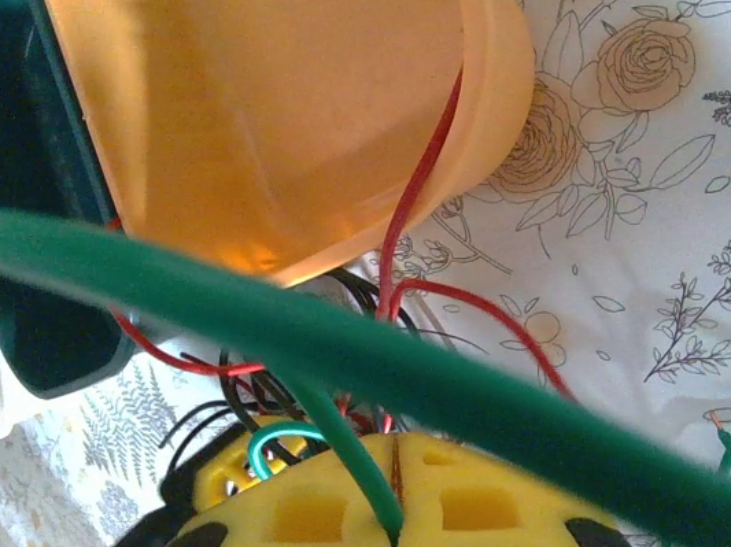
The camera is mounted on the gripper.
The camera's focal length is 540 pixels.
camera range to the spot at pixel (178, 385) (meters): 0.334
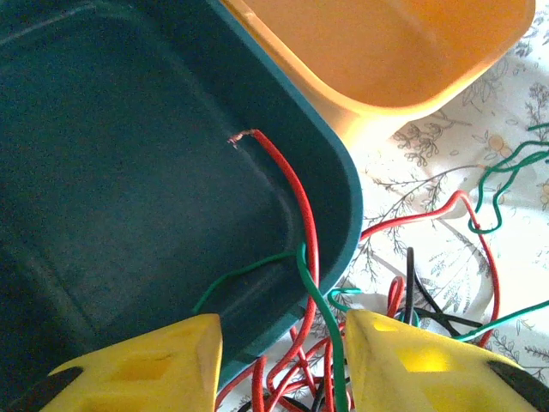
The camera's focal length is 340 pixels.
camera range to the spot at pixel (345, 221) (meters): 0.138
